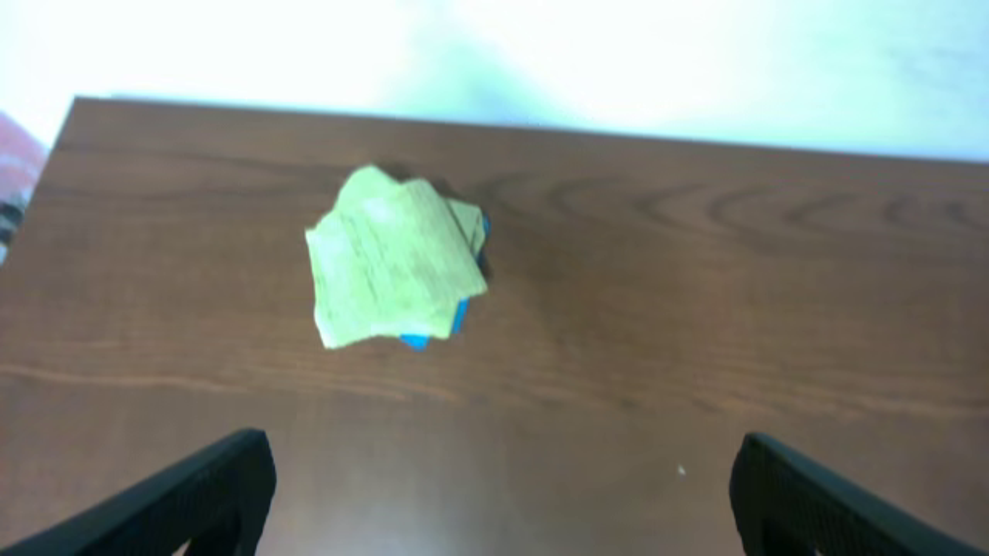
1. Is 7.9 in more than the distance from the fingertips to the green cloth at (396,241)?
no
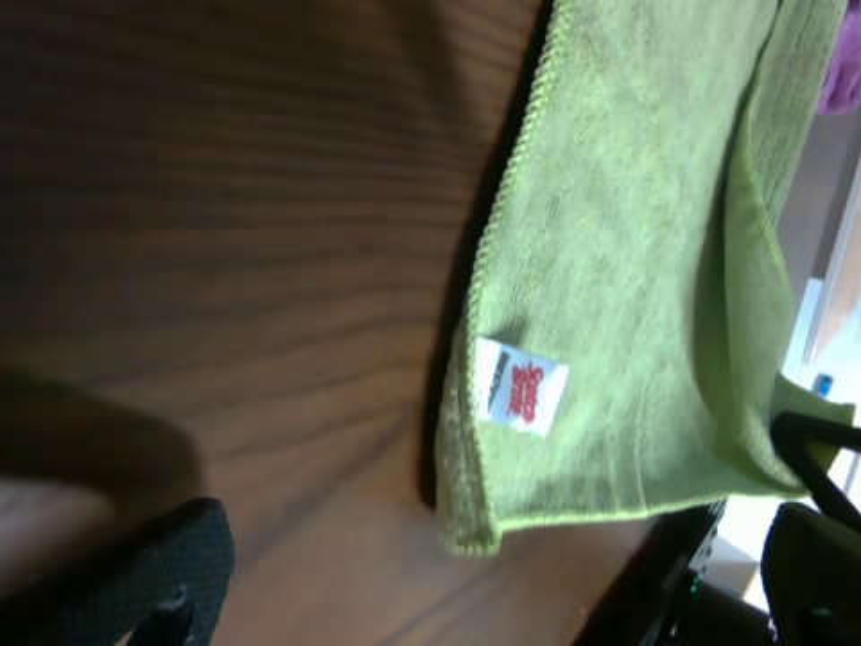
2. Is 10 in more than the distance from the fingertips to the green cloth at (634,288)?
yes
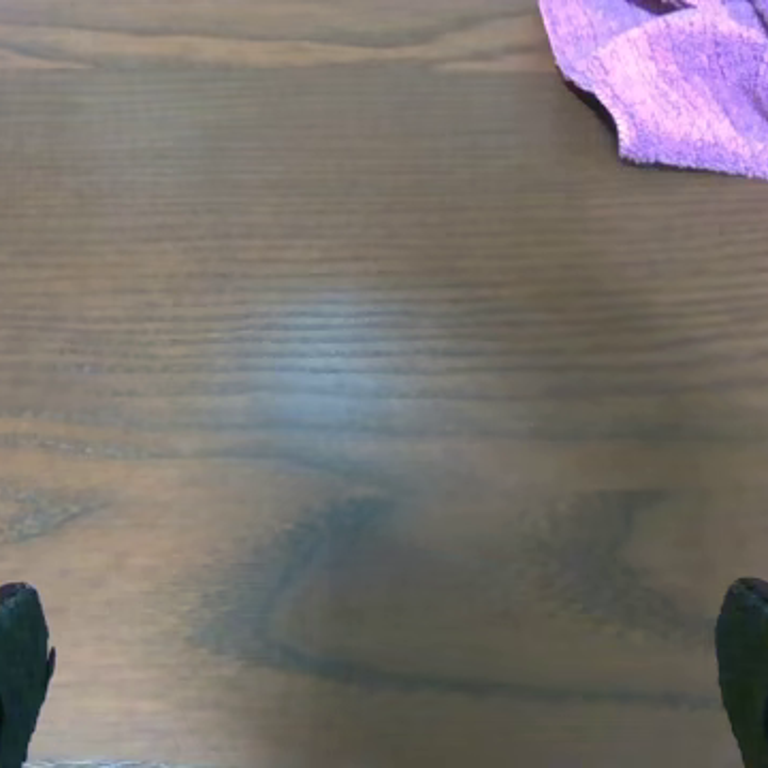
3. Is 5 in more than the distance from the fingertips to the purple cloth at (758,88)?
no
